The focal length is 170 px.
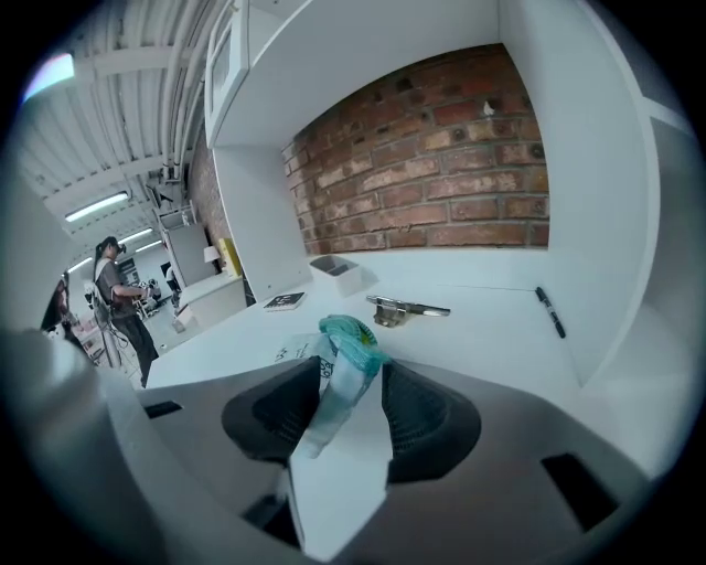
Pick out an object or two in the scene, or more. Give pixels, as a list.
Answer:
- pouch (344, 354)

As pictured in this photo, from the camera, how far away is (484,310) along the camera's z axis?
23.4cm

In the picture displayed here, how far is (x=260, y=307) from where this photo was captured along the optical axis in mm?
453

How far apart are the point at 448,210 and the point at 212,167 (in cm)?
200.0

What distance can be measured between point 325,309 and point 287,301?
12.9cm

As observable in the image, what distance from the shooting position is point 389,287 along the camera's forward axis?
0.403m

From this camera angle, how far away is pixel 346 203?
51.7 cm

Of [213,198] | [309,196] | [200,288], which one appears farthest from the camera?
[213,198]

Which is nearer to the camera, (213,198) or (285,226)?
(285,226)

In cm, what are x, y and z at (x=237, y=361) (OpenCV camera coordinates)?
(-20.6, 15.1, 24.7)

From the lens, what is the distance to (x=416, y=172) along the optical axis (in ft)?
1.186

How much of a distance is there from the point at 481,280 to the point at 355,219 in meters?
0.396

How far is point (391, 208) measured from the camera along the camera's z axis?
1.445 feet

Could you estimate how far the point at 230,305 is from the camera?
108.0 centimetres

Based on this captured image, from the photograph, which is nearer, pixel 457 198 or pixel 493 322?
pixel 493 322

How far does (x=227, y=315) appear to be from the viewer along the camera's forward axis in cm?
106.9

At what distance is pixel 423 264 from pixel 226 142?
64.7cm

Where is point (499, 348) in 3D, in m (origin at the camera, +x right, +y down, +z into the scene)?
(0.188, 0.090, 0.162)
